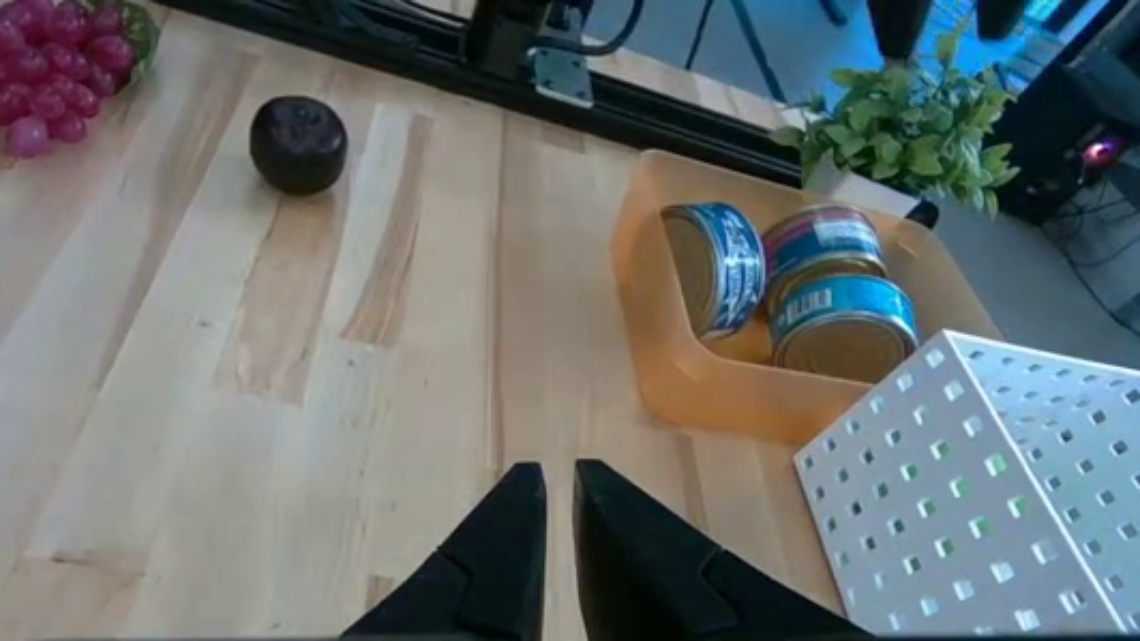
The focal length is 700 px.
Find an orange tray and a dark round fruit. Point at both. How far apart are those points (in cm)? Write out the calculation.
Orange tray: at (712, 384), depth ≈ 37.6 cm
Dark round fruit: at (298, 138), depth ≈ 39.8 cm
Difference across the image ≈ 26.9 cm
Depth difference = 39.8 − 37.6 = 2.2 cm
Straight-line distance = √(difference across the image² + depth difference²) = √(26.9² + 2.2²) = 27.0 cm
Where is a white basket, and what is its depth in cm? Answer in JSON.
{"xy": [997, 481], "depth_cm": 29.6}
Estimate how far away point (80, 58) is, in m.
0.389
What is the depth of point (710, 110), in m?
0.651
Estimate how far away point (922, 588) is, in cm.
32.4
